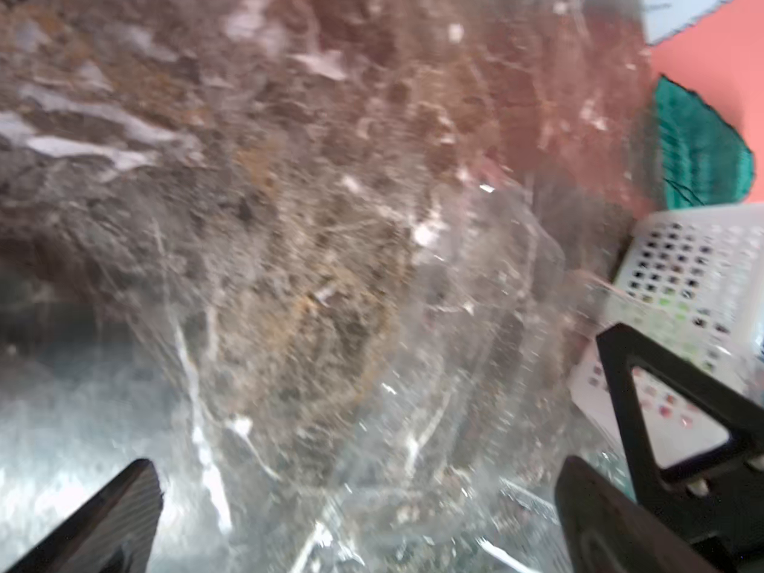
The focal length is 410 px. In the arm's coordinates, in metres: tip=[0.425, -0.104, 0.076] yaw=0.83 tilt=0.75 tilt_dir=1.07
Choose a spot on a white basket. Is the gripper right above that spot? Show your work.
White basket: pixel (708, 258)
Where the gripper would land: (230, 362)
Offset right in the picture ≈ 0.389 m
Offset up in the picture ≈ -0.034 m, ignoring height (the point only appears above the landing spot because of the viewpoint)
Picture right, in the arm's axes = (cos(yaw), sin(yaw)) = (cos(0.83), sin(0.83)) = (0.675, 0.738)
Picture up, in the arm's axes = (-sin(yaw), cos(yaw)) = (-0.738, 0.675)
Move = offset right × picture right + offset up × picture up = 0.389 × (0.675, 0.738) + (-0.034) × (-0.738, 0.675) = (0.288, 0.264) m
Target = tip + move = (0.425, -0.104) + (0.288, 0.264) = (0.713, 0.160) m
Distance to move = √(0.288² + 0.264²) = 0.391 m
Lined up (within 0.02 m)? 0.391 ≥ 0.02, so no
